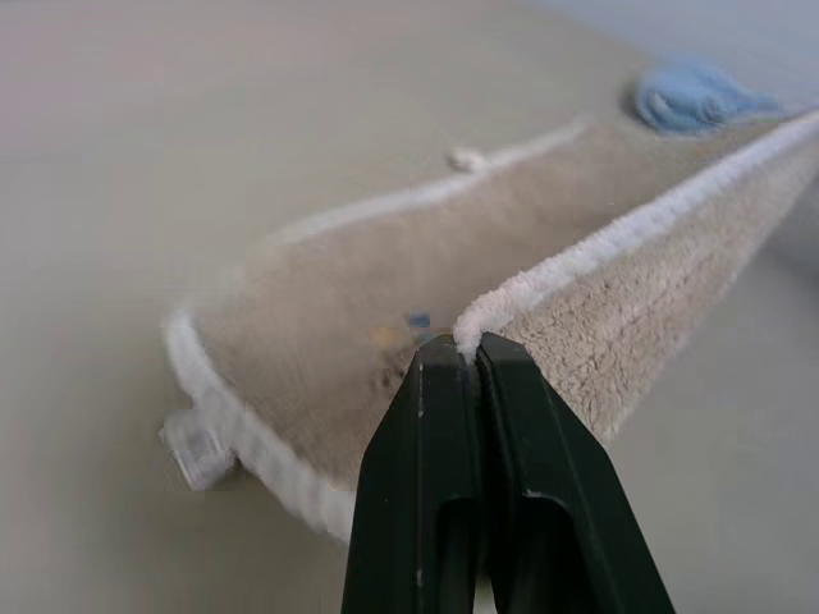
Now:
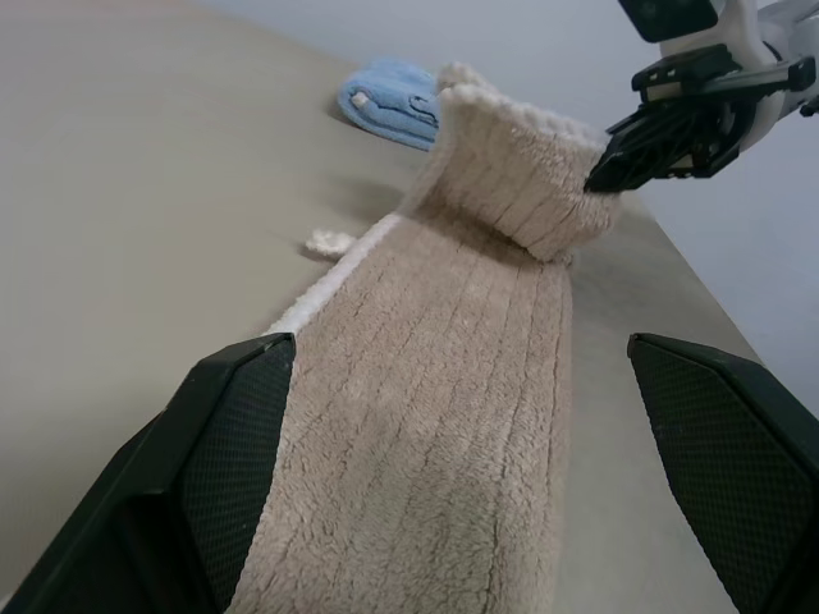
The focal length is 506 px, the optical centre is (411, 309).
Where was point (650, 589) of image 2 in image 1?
out of view
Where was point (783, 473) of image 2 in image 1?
on the gripper
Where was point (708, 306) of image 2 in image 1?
out of view
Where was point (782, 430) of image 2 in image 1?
on the gripper
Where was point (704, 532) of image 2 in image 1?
on the gripper
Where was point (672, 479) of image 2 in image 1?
on the gripper
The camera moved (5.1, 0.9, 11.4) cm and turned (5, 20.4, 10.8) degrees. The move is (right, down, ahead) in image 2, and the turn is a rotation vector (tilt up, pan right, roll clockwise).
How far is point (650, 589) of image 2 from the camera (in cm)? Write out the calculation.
Match in image 1: out of view, so can't triangulate
Depth ≈ 14.1 cm
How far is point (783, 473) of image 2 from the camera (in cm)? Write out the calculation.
Match in image 1: it moves with the camera, so can't triangulate
Depth ≈ 6.1 cm
